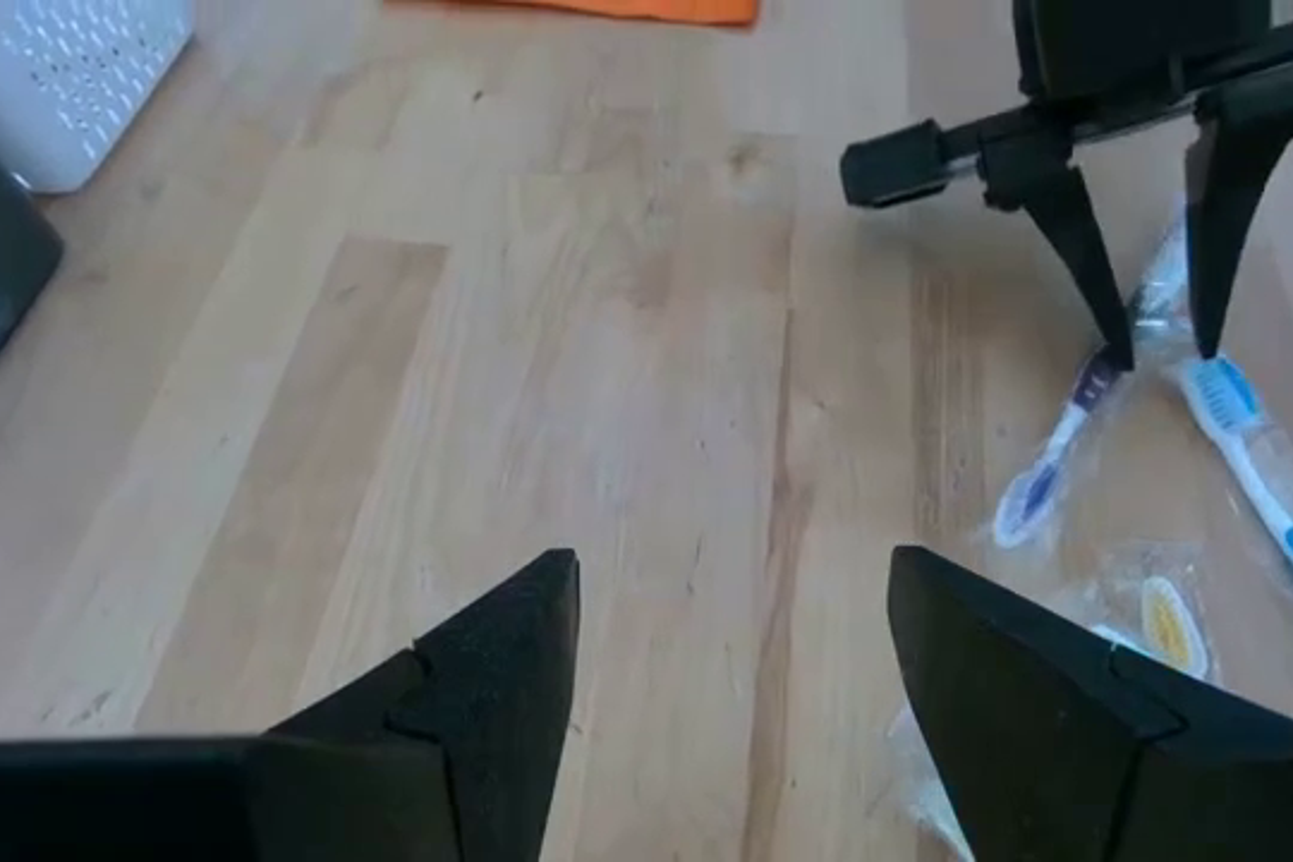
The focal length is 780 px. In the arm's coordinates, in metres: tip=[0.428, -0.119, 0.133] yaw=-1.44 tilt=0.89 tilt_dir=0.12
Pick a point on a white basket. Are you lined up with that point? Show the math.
White basket: pixel (46, 68)
Where the gripper would land if lowered vertically: (692, 743)
Error right in the image ~ -0.257 m
Error up in the image ~ 0.250 m
Image right, in the arm's axes = (cos(yaw), sin(yaw)) = (cos(-1.44), sin(-1.44)) = (0.130, -0.991)
Image up, in the arm's axes = (-sin(yaw), cos(yaw)) = (0.991, 0.130)
Move = error right * image right + error up * image up = -0.257 * (0.130, -0.991) + 0.250 * (0.991, 0.130) = (0.214, 0.287) m
Target = tip + move = (0.428, -0.119) + (0.214, 0.287) = (0.642, 0.168) m
Distance to move = sqrt(0.214**2 + 0.287**2) = 0.358 m
Lined up (within 0.02 m)? 0.358 >= 0.02, so no
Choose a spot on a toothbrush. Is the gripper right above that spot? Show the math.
Toothbrush: pixel (1212, 381)
Where the gripper would land if lowered vertically: (692, 743)
Error right in the image ~ 0.181 m
Error up in the image ~ 0.112 m
Image right, in the arm's axes = (cos(yaw), sin(yaw)) = (cos(-1.44), sin(-1.44)) = (0.130, -0.991)
Image up, in the arm's axes = (-sin(yaw), cos(yaw)) = (0.991, 0.130)
Move = error right * image right + error up * image up = 0.181 * (0.130, -0.991) + 0.112 * (0.991, 0.130) = (0.135, -0.165) m
Target = tip + move = (0.428, -0.119) + (0.135, -0.165) = (0.563, -0.284) m
Distance to move = sqrt(0.135**2 + (-0.165)**2) = 0.213 m
Lined up (within 0.02 m)? 0.213 >= 0.02, so no
